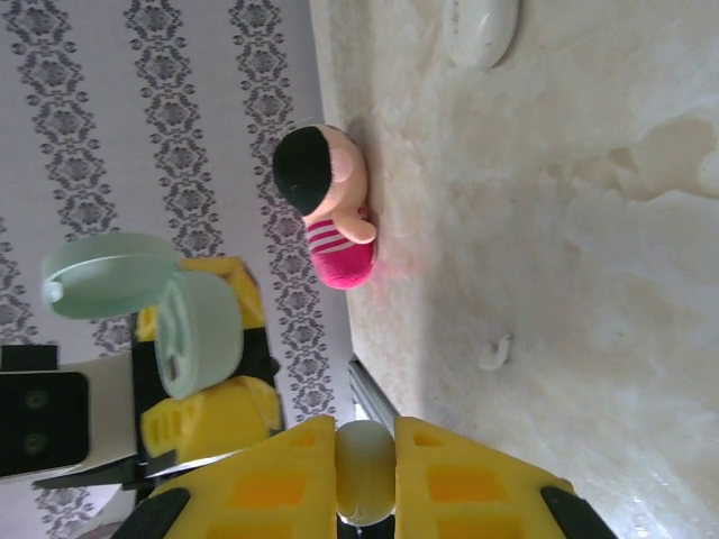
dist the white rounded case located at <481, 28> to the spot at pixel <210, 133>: 51.0 cm
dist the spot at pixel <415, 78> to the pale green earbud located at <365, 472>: 30.2 cm
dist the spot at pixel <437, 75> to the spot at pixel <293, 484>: 28.1 cm
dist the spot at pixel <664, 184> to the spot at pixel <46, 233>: 69.3 cm
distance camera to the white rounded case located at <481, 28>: 20.4 cm
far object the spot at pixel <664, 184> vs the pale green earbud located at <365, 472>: the spot at pixel <664, 184>
